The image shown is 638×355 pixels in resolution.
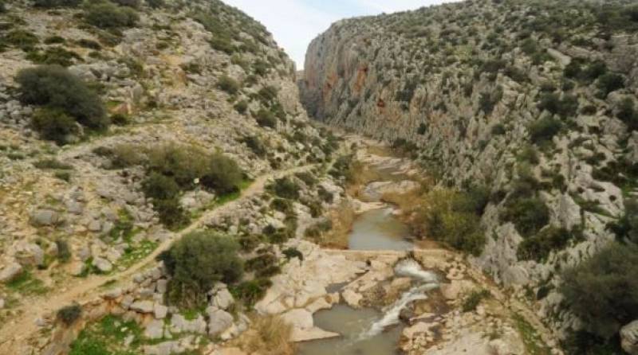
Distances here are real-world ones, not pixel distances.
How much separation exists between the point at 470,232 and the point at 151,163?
24200mm

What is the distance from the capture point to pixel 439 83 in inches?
2542

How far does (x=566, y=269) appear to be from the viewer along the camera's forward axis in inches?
876

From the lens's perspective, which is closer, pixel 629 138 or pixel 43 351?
pixel 43 351

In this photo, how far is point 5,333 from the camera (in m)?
17.4

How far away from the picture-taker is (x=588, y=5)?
59.3 m

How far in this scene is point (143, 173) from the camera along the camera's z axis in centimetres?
3002

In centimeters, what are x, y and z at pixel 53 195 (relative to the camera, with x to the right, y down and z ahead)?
(-1482, 100, 2400)

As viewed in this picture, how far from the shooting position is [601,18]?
45.3 meters

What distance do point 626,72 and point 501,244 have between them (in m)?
18.5

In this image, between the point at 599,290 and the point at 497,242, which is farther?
the point at 497,242

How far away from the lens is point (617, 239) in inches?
878

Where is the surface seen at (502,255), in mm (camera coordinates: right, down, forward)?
(12262, 5209, 28766)

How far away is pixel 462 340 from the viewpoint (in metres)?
22.3

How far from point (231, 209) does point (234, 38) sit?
40915 mm

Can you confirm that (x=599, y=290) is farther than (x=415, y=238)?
No

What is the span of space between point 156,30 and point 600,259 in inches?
1964

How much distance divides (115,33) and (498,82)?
41571 millimetres

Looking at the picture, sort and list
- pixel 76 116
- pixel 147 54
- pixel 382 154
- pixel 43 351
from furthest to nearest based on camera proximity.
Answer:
1. pixel 382 154
2. pixel 147 54
3. pixel 76 116
4. pixel 43 351

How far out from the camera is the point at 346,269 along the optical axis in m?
30.7

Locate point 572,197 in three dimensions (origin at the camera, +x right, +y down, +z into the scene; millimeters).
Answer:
(16014, 1286, 27156)

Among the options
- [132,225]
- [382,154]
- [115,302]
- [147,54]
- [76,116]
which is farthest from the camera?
[382,154]

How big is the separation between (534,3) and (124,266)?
72592 mm
